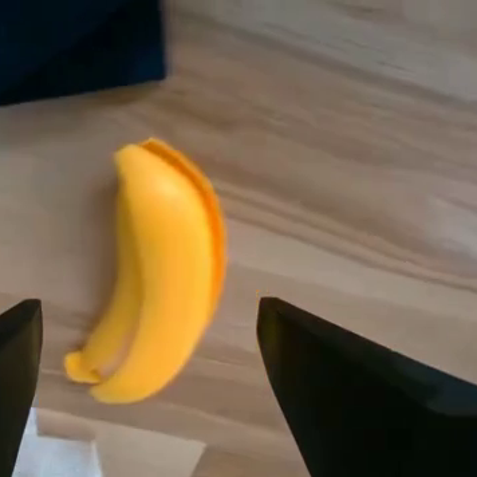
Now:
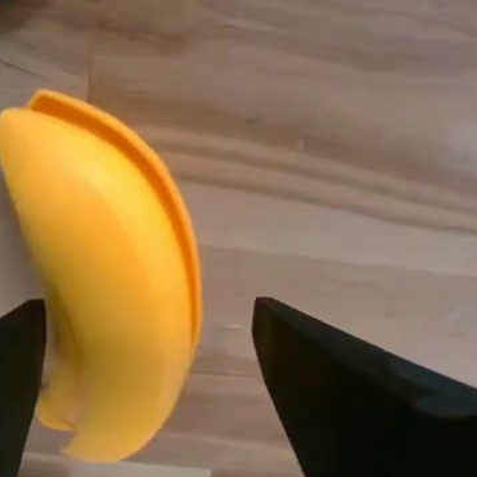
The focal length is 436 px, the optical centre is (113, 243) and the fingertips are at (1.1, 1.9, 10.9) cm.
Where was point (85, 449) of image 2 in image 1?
[111, 390]
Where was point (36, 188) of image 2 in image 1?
[145, 199]
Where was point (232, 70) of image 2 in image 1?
[263, 148]
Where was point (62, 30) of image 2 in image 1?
[157, 109]
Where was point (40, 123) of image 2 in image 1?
[151, 157]
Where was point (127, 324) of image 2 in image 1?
[173, 304]
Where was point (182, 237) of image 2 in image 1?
[218, 252]
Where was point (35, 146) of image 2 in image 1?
[147, 171]
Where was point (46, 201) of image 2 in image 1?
[150, 211]
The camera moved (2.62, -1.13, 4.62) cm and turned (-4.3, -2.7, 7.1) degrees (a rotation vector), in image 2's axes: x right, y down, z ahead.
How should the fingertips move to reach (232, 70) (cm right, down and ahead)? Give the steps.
Match in image 1: (263, 148)
Lens distortion: small
With the camera's turn undone = (263, 148) rotated by (4.3, 2.7, -7.1) degrees = (274, 91)
Disparity in x = 274 - 232 = 42 px
Pixels from centre = 274 - 113 = 161 px
Depth = (focal length × move right - pixels from centre × move ahead) / disparity = (436 × 2.62 - 161 × 4.62) / 42 = (1142.32 - 743.82) / 42 = 398.5 / 42 = 9.5 cm
Right of the camera = (x - centre x) × depth / focal length = (232 - 113) × 9.5 / 436 = 2.6 cm
Down from the camera = (y - centre y) × depth / focal length = (70 - 243) × 9.5 / 436 = -3.8 cm
From the fingertips = (right, down, depth) - fingertips = (2.6, -3.8, 9.5) - (1.1, 1.9, 10.9) = (1.5, -5.7, -1.4) cm
Between the fingers? no
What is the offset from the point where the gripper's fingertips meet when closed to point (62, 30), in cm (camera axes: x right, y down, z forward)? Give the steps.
Match in image 1: (157, 109)
Lens distortion: small
With the camera's turn undone = (157, 109) rotated by (4.3, 2.7, -7.1) degrees = (160, 66)
Disparity in x = 160 - 62 = 98 px
Pixels from centre = 160 - 113 = 47 px
Depth = (focal length × move right - pixels from centre × move ahead) / disparity = (436 × 2.62 - 47 × 4.62) / 98 = (1142.32 - 217.14) / 98 = 925.18 / 98 = 9.4 cm
Right of the camera = (x - centre x) × depth / focal length = (62 - 113) × 9.4 / 436 = -1.1 cm
Down from the camera = (y - centre y) × depth / focal length = (30 - 243) × 9.4 / 436 = -4.6 cm
From the fingertips = (right, down, depth) - fingertips = (-1.1, -4.6, 9.4) - (1.1, 1.9, 10.9) = (-2.2, -6.5, -1.5) cm
Between the fingers? no
